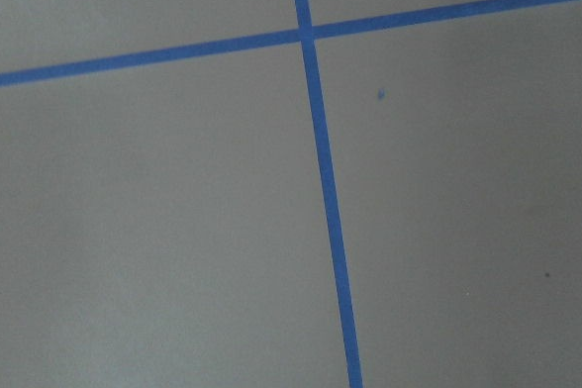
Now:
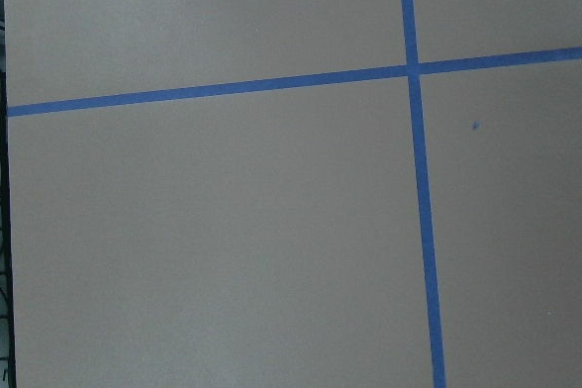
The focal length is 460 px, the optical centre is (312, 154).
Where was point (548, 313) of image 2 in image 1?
[466, 294]
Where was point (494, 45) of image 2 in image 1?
[396, 0]
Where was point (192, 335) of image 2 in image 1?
[76, 356]
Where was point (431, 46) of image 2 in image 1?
[325, 6]
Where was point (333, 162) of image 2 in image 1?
[222, 147]
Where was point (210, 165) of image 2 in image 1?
[76, 160]
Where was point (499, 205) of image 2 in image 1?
[409, 182]
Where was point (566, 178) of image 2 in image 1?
[479, 148]
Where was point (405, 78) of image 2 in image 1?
[298, 44]
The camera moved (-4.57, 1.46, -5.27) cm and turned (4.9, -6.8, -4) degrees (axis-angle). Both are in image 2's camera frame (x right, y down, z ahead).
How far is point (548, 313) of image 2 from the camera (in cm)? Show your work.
Same point in image 1: (466, 294)
Lens distortion: small
With the camera's turn undone = (466, 294) rotated by (-4.9, 6.8, 4) degrees = (523, 360)
Shift in y = 360 − 313 = 47 px
Pixels from centre = 360 − 154 = 206 px
Depth = (focal length × move down − pixels from centre × move ahead) / shift = (460 × 1.46 − 206 × (-5.27)) / 47 = (671.6 − (-1085.62)) / 47 = 1757.22 / 47 = 37.4 cm
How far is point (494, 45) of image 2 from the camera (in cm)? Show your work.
Same point in image 1: (396, 0)
Lens distortion: small
With the camera's turn undone = (396, 0) rotated by (-4.9, 6.8, 4) degrees = (461, 47)
Shift in x = 461 − 494 = -33 px
Pixels from centre = 461 − 312 = 149 px
Depth = (focal length × move right − pixels from centre × move ahead) / shift = (460 × (-4.57) − 149 × (-5.27)) / (-33) = (-2102.2 − (-785.23)) / (-33) = -1316.97 / (-33) = 39.9 cm
